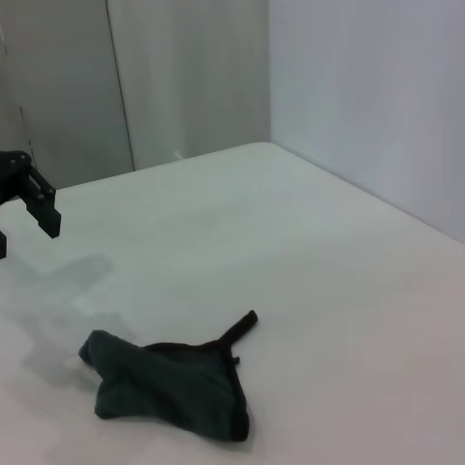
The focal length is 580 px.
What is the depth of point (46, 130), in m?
1.83
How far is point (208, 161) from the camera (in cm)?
83.5
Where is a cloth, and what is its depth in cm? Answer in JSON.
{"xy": [184, 385], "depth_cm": 42.1}
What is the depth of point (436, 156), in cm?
58.0
